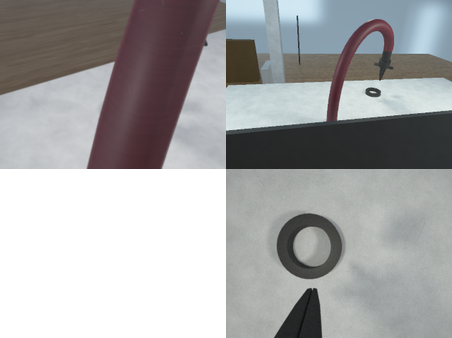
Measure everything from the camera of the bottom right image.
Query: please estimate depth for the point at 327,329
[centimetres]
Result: about 23.4 centimetres
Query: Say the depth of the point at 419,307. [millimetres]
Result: about 222 millimetres
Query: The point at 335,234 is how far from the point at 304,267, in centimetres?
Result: about 8.1 centimetres
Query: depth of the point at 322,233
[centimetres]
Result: about 22.4 centimetres
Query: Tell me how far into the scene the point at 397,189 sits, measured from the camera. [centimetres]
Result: about 21.2 centimetres
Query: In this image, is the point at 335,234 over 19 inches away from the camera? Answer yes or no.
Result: no
